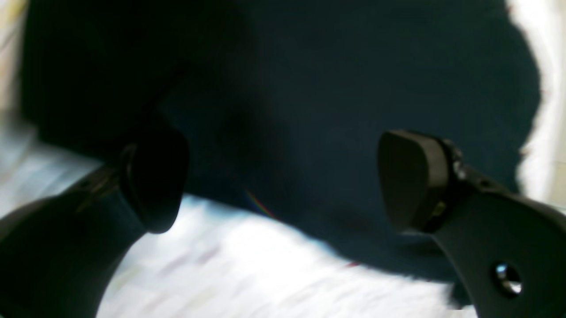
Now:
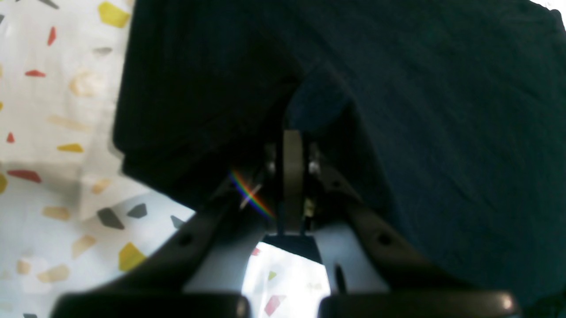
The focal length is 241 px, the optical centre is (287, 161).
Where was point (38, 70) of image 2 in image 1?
out of view
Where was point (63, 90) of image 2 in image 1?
out of view
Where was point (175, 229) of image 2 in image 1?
hidden
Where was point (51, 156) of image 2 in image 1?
out of view
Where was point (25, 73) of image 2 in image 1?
out of view
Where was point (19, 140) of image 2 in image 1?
out of view
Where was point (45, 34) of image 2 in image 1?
out of view
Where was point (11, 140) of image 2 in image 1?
out of view
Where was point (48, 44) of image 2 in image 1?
out of view
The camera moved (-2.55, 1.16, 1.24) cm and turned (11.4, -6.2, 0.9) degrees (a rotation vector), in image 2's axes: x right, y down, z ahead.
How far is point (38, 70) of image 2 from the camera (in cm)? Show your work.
Same point in image 1: out of view, so can't triangulate
Depth ≈ 10.3 cm
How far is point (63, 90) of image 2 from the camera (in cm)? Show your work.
Same point in image 1: out of view, so can't triangulate
Depth ≈ 10.6 cm
